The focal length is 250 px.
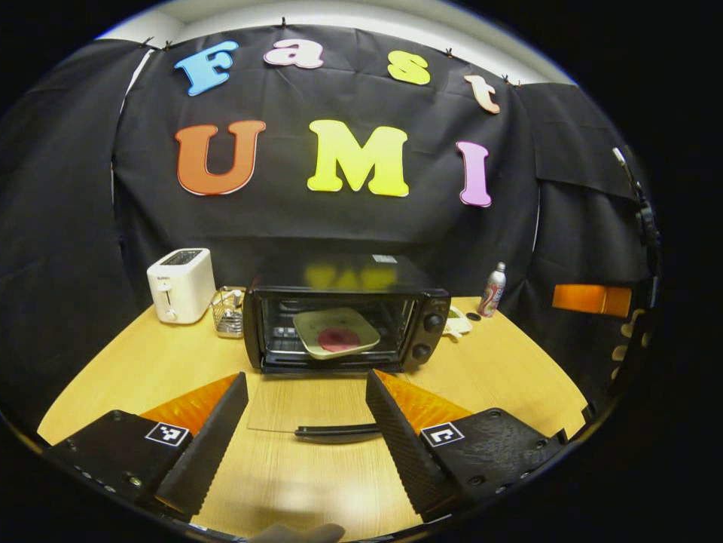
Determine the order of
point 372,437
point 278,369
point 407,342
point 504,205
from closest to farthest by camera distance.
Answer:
point 372,437, point 278,369, point 407,342, point 504,205

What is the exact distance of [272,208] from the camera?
2.243ft

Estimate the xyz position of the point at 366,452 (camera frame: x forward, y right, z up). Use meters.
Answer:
(0.237, 0.024, -0.274)

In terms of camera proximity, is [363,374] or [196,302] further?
[196,302]

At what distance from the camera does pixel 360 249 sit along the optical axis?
30.99 inches

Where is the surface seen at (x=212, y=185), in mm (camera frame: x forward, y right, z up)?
(606, -451, 319)

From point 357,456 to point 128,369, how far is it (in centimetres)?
43.6

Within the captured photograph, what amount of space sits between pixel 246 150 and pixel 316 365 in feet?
2.338

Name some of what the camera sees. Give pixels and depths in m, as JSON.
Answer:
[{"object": "bench", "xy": [496, 369], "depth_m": 0.425}, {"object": "pale plate", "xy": [336, 331], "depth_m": 0.422}]

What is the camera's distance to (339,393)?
34.5cm

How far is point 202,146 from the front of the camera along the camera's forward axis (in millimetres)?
548

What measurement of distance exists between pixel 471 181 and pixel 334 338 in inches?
31.99

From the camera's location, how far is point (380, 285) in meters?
0.364

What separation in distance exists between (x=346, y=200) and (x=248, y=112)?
48.0 cm

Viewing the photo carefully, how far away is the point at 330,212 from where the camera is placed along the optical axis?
73.3 cm

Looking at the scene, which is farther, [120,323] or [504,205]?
[504,205]

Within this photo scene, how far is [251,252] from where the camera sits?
0.702 m

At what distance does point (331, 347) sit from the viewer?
37.6 centimetres
